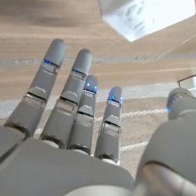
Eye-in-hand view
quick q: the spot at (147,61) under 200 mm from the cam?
No.
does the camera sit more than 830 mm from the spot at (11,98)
No.
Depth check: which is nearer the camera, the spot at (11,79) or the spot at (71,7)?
The closer one is the spot at (71,7).
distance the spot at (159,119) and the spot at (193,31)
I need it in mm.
Looks like 417 mm.
